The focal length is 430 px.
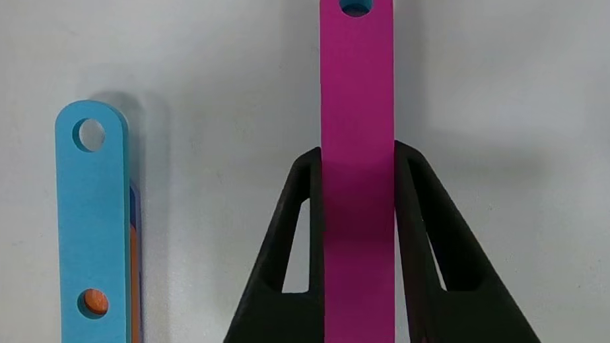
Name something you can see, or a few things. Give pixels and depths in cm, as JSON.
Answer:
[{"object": "pink strip", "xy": [357, 101], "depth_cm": 11.4}]

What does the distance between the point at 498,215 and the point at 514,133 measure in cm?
2.5

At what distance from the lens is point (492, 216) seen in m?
0.13

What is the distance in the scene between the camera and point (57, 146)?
0.12 m

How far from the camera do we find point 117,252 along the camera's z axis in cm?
12.7

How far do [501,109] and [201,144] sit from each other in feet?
0.30

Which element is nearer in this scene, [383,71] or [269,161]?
[383,71]

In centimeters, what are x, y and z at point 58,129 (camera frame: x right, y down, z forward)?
(-7.0, -1.2, 12.5)

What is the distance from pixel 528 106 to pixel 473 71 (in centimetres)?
2.0

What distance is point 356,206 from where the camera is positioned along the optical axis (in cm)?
11.5

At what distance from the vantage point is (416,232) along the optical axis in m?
0.09

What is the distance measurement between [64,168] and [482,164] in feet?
0.40

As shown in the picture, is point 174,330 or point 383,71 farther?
point 174,330

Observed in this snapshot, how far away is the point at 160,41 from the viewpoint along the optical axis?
133 mm

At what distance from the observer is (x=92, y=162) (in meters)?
0.12

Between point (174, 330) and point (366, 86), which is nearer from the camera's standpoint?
point (366, 86)

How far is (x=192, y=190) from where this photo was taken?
0.14m

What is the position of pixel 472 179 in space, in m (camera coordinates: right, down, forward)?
(0.051, 0.002, 0.128)
